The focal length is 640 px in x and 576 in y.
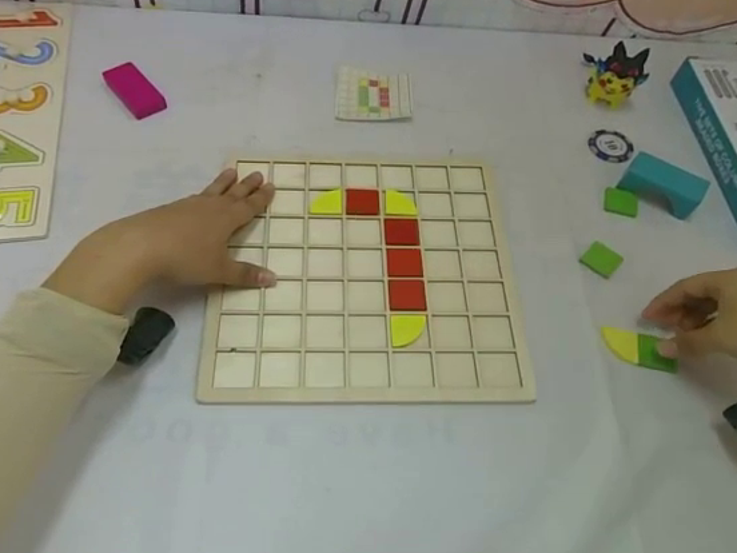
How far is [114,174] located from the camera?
0.505 m

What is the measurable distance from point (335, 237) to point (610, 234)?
22.2cm

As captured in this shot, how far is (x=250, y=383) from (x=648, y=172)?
1.211 ft

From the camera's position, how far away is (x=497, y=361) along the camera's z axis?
454 millimetres

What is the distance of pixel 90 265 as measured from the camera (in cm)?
35.8

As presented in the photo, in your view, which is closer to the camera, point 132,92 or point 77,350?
point 77,350

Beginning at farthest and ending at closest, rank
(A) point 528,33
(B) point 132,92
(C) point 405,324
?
(A) point 528,33
(B) point 132,92
(C) point 405,324

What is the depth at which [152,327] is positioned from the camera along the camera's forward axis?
421 mm

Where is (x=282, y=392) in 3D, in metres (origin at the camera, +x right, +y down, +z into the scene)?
(-0.057, 0.082, 0.428)

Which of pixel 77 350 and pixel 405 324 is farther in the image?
pixel 405 324

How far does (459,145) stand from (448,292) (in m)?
0.160

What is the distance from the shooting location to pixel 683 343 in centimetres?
44.0

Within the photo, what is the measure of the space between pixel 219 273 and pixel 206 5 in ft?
1.135

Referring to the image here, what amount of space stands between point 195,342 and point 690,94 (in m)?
0.500

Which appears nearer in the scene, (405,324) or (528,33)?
(405,324)

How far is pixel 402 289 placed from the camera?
47.4 centimetres

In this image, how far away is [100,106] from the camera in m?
0.534

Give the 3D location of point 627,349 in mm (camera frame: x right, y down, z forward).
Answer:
(183, 56, 470)

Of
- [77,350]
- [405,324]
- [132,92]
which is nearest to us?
[77,350]

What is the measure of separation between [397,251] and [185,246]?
0.166 m

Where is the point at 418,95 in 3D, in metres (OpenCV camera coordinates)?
(0.046, -0.185, 0.576)

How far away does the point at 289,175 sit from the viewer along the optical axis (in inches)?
20.23

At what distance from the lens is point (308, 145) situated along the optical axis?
53.4cm
